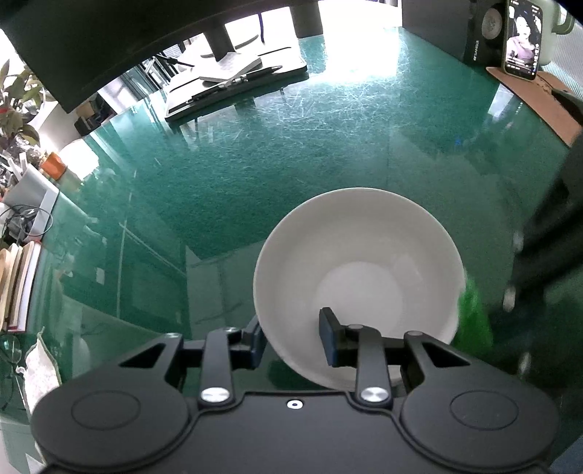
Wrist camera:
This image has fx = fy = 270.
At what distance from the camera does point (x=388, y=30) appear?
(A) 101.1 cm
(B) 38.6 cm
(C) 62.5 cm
(B) 38.6 cm

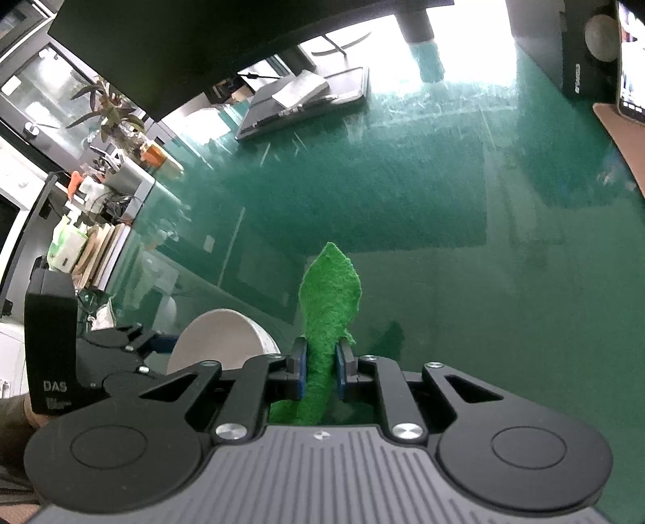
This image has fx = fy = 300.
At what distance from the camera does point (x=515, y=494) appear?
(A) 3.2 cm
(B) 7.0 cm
(A) 3.2 cm

